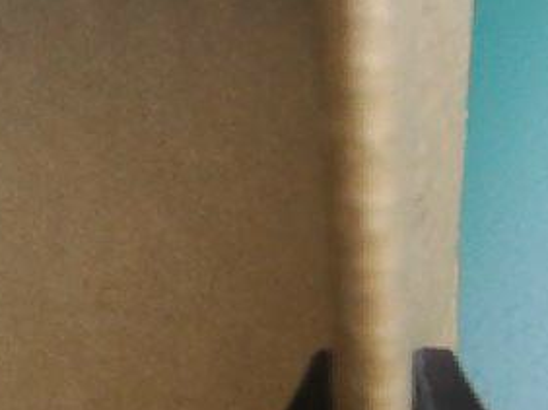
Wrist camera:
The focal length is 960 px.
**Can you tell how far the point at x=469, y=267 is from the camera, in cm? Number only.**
38.6

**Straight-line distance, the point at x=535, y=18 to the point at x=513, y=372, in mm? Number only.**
170

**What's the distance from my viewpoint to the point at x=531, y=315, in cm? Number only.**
37.4

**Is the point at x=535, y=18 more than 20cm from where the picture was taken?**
yes

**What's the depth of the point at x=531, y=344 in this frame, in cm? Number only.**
36.9

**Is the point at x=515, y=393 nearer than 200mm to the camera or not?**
no

